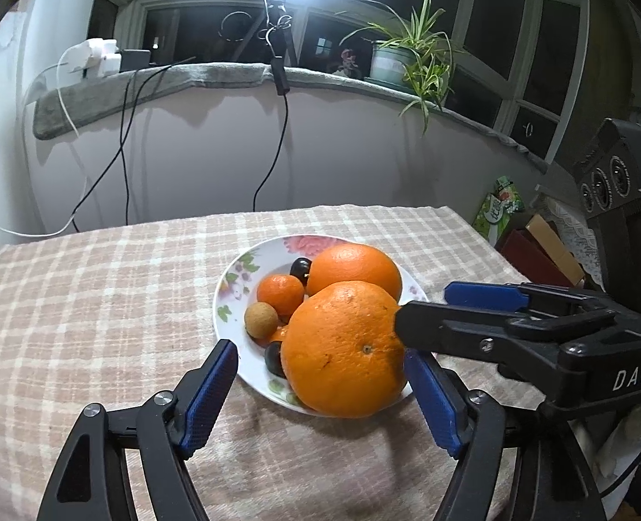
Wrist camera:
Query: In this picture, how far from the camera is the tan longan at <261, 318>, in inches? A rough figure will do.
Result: roughly 7 in
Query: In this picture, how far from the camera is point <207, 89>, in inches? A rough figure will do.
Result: roughly 13 in
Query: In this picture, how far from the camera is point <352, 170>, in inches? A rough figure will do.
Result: roughly 21 in
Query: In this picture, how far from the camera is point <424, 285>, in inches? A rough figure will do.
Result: roughly 12 in
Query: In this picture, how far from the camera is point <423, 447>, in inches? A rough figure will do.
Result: roughly 6 in
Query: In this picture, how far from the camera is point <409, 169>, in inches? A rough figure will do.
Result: roughly 23 in
